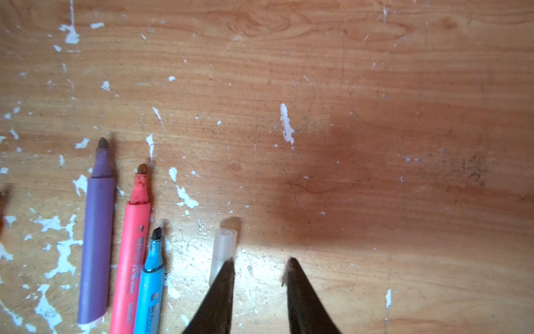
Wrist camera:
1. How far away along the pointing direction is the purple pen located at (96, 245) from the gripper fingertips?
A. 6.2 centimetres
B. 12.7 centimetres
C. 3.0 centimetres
C
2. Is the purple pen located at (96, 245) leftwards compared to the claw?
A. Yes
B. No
A
